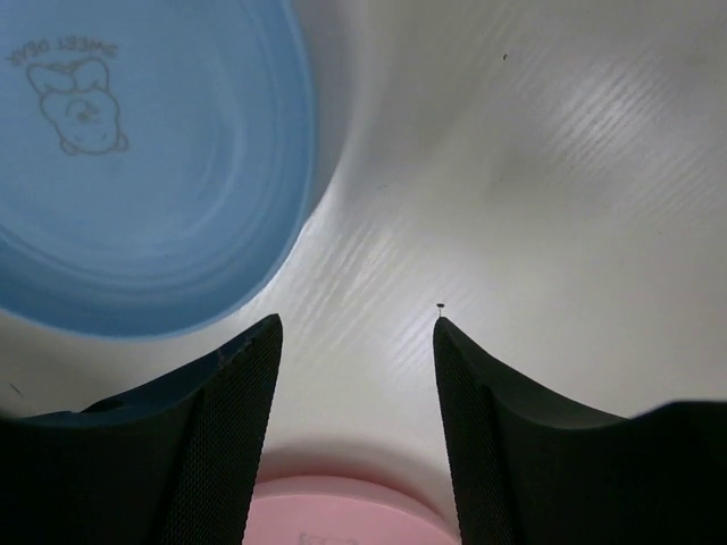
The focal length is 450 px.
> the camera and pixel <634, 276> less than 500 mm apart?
Yes.
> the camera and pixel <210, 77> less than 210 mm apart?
Yes.
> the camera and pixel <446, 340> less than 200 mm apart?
Yes.
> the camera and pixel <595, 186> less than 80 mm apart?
No.
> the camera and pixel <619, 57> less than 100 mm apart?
No.
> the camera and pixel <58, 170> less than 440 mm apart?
Yes.
